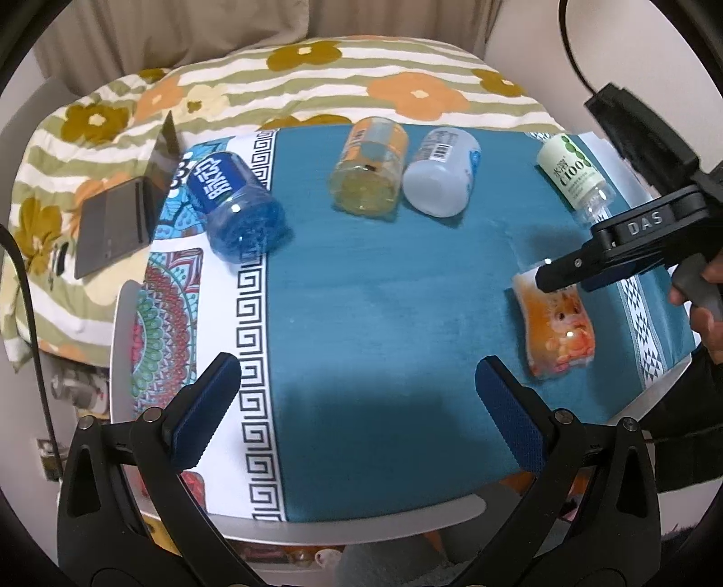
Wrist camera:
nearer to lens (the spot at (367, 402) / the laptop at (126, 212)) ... The spot at (367, 402).
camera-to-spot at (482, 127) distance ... 59.3cm.
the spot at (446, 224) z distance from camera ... 24.5cm.
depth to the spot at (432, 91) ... 65.2cm.
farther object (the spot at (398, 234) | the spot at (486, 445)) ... The spot at (398, 234).
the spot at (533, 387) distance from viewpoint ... 18.5cm.
